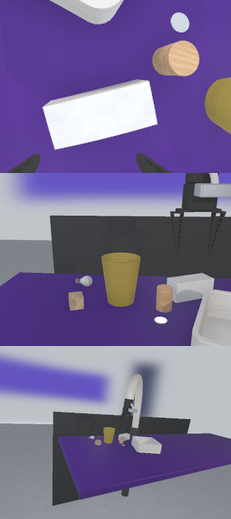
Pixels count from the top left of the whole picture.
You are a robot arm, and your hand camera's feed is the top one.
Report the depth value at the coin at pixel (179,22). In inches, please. About 8.9 inches.
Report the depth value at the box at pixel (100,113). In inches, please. About 6.9 inches.
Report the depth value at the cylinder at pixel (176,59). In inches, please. About 7.1 inches.
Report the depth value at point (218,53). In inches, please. About 9.3 inches.
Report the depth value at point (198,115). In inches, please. About 9.4 inches.
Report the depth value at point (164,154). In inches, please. About 9.2 inches.
